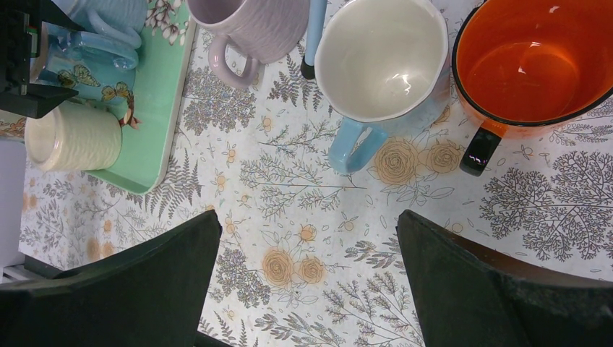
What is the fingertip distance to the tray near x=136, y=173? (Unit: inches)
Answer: ~15.8 inches.
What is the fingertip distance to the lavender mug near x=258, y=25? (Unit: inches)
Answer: ~8.8 inches.
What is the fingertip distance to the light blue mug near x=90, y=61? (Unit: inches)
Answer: ~16.5 inches.
